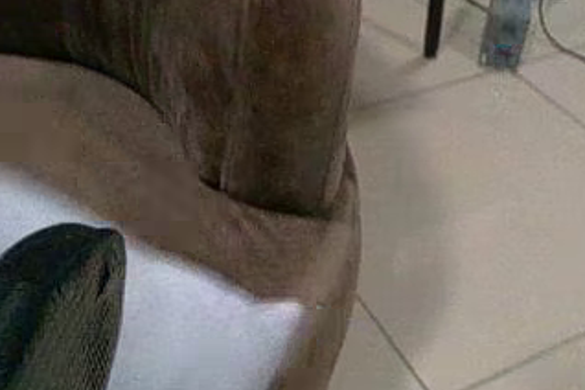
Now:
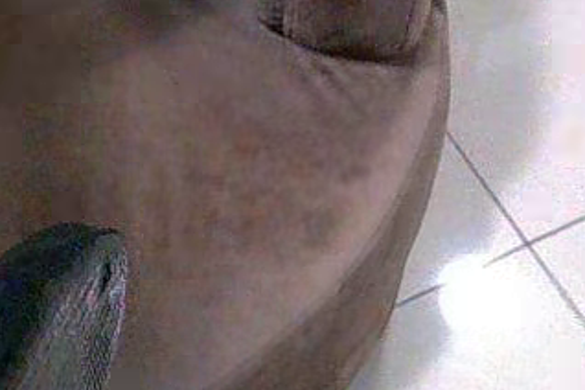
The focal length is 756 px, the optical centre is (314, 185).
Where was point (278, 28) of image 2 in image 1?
[216, 185]
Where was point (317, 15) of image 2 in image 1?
[249, 173]
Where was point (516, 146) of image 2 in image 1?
[423, 316]
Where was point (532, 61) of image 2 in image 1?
[437, 242]
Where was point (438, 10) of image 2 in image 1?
[350, 179]
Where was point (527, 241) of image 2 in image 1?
out of view
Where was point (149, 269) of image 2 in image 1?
hidden
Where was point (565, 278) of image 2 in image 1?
out of view
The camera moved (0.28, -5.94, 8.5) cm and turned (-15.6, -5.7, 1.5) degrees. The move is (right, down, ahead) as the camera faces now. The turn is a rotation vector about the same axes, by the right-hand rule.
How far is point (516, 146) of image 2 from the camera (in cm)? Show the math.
In image 1: (423, 316)
Lens distortion: small
With the camera's turn undone = (423, 316) rotated by (15.6, 5.7, -1.5) degrees = (501, 105)
Parallax in y = 105 − 146 = -41 px
Pixels from centre = 105 − 185 = -80 px
Depth = (focal length × move down − pixels from centre × move ahead) / parallax = (756 × (-5.94) − (-80) × 8.5) / (-41) = (-4490.64 − (-680)) / (-41) = -3810.64 / (-41) = 92.9 cm
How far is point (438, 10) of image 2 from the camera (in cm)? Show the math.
In image 1: (350, 179)
Lens distortion: small
With the camera's turn undone = (350, 179) rotated by (15.6, 5.7, -1.5) degrees = (427, -36)
Parallax in y = -36 − 10 = -46 px
Pixels from centre = -36 − 185 = -221 px
Depth = (focal length × move down − pixels from centre × move ahead) / parallax = (756 × (-5.94) − (-221) × 8.5) / (-46) = (-4490.64 − (-1878.5)) / (-46) = -2612.14 / (-46) = 56.8 cm
